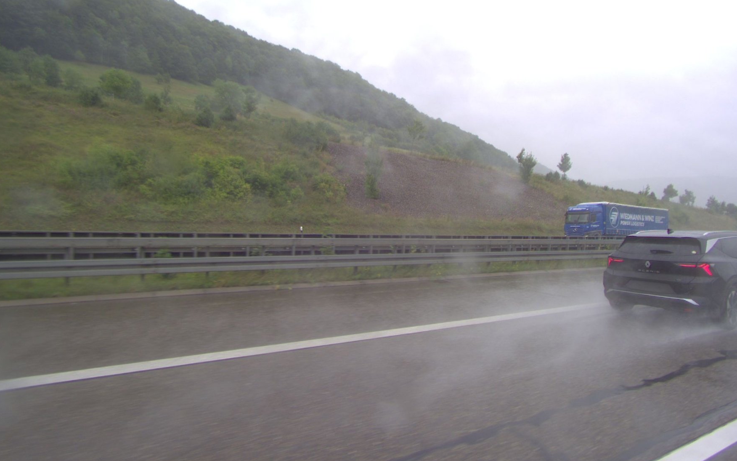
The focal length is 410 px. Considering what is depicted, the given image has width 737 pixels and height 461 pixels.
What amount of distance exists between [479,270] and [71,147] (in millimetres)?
36503

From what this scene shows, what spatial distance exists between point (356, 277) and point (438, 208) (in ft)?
123

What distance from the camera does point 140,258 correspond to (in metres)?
8.58

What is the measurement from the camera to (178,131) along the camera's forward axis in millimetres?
45018

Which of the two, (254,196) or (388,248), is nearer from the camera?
(388,248)

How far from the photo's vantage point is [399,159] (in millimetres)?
61123

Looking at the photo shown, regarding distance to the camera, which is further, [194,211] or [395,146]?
[395,146]

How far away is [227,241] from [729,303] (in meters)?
9.43

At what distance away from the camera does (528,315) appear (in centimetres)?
654

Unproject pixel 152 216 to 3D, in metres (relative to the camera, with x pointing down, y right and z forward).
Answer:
(-0.97, -15.13, 28.86)

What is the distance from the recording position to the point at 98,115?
41.8 meters

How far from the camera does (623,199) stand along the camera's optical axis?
6.11 m

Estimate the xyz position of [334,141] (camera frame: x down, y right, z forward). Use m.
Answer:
(-12.27, -4.90, 59.35)

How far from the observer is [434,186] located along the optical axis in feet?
179

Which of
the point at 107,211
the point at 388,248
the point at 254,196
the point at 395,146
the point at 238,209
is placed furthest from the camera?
the point at 395,146

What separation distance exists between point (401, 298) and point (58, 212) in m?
25.2

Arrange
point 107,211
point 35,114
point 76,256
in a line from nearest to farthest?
point 76,256 → point 107,211 → point 35,114

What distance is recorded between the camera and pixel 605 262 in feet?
20.5

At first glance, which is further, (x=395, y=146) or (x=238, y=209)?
(x=395, y=146)

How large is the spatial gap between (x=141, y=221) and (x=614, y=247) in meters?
29.4

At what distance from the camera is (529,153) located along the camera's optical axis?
73.5m

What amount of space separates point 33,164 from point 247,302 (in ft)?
101

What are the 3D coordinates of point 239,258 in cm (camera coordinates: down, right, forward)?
(64, -305, 974)
